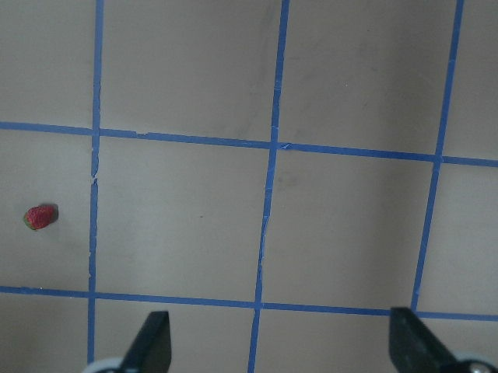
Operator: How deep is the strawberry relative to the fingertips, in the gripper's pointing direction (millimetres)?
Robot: Approximately 317 mm
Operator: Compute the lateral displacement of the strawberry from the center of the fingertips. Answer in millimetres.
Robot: Left 297 mm
